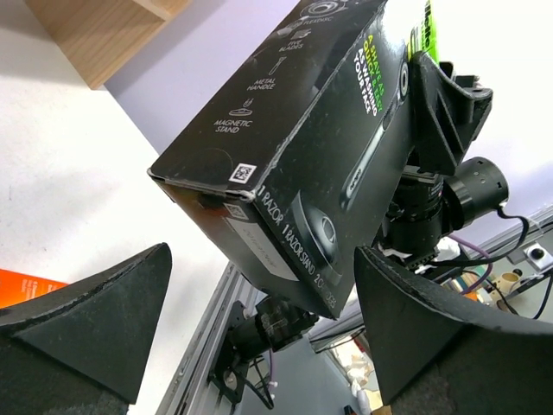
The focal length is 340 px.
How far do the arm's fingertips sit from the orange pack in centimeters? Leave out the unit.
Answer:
28.3
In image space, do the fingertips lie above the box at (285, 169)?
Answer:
no
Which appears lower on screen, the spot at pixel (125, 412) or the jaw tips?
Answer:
the spot at pixel (125, 412)
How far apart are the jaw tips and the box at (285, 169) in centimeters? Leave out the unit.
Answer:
5.3
